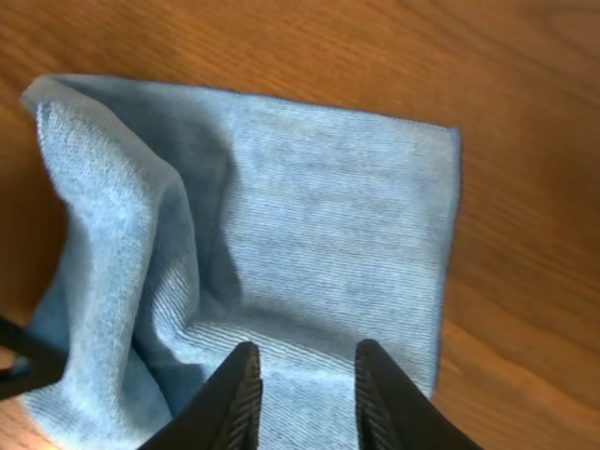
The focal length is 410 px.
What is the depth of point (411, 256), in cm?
24.9
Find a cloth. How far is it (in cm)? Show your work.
Pixel: (263, 205)
Edges: (61, 261), (447, 263)
Apparent span = √((447 - 61)² + (263 - 261)²) = 386 px
True span ≈ 22.6 cm
Distance = focal length · true span / apparent span = 410 · 22.6 / 386 = 24.0 cm
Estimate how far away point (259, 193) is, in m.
0.258
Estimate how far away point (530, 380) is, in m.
0.237
